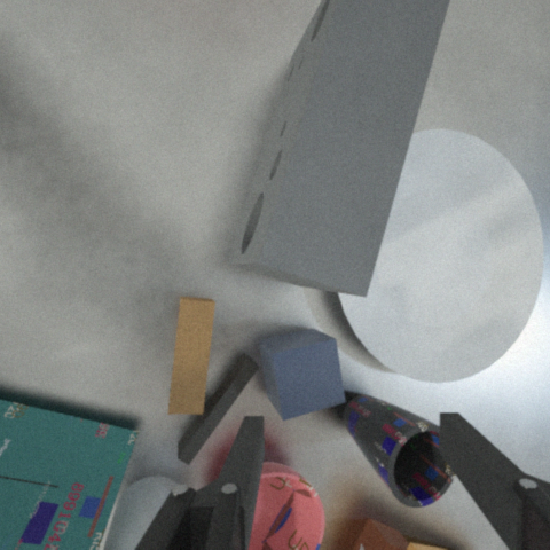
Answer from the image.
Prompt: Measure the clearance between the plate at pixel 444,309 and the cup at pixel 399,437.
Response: 25 millimeters.

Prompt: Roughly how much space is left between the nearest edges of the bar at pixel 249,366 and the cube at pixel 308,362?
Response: 6 millimeters.

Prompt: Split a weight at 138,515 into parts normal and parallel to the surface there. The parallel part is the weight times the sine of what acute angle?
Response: 89°.

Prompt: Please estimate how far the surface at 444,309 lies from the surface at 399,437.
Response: 142 millimeters.

